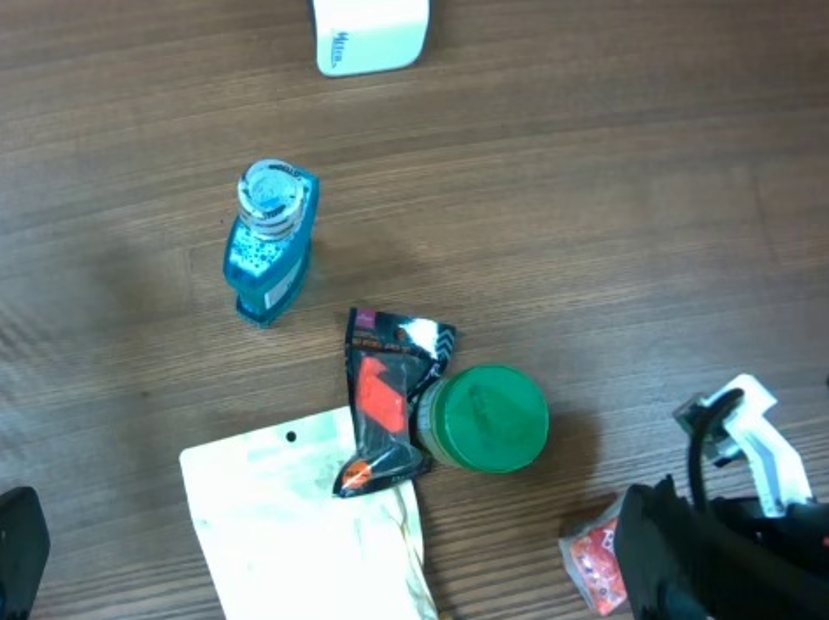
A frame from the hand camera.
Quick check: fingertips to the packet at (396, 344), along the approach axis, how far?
29.6 centimetres.
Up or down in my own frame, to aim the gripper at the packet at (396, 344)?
Down.
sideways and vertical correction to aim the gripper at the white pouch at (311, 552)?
Left by 1.4 centimetres, down by 22.9 centimetres.
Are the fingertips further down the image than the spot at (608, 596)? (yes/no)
No.
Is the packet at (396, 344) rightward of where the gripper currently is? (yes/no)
Yes.
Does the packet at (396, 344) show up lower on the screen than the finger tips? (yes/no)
No.
